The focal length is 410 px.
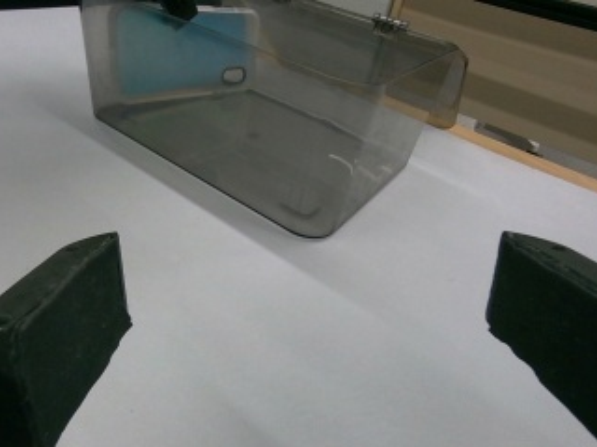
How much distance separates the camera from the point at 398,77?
209mm

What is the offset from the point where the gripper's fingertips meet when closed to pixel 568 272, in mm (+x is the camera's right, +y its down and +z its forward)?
(47, 2, -38)

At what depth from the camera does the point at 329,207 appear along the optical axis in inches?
9.34

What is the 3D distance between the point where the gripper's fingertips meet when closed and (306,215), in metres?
0.127

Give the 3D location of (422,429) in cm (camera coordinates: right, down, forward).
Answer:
(5.0, 8.4, 16.8)

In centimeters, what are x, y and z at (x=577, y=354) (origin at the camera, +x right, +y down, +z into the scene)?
(4.8, 2.3, 7.2)

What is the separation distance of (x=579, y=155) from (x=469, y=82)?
39.3 centimetres

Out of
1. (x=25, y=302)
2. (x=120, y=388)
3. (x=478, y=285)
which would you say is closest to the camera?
(x=25, y=302)

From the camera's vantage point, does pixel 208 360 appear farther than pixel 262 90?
No

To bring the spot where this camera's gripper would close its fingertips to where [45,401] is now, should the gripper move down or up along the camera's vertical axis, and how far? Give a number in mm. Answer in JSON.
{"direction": "down", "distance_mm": 22}

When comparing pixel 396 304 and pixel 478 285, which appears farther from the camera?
pixel 478 285

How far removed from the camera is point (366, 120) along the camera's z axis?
8.09 inches

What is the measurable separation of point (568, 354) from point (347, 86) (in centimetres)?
15.0

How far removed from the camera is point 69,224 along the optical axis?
0.217 meters

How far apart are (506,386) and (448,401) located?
33 millimetres

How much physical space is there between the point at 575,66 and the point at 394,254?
1.248 meters

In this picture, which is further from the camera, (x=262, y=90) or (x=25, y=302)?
(x=262, y=90)

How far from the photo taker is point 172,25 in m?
0.226

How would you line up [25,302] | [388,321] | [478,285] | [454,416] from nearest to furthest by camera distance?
[25,302]
[454,416]
[388,321]
[478,285]

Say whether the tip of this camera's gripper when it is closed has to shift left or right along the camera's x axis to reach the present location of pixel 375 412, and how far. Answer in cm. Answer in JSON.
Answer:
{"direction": "right", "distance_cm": 3.0}

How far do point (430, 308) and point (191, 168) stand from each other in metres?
0.174

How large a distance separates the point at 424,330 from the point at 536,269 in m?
0.138

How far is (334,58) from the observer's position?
0.363 m

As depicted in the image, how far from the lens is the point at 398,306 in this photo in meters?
0.219

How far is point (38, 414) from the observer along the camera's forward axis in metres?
0.060

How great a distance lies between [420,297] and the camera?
0.229m

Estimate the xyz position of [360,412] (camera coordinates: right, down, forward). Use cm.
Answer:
(2.5, 7.8, 16.8)
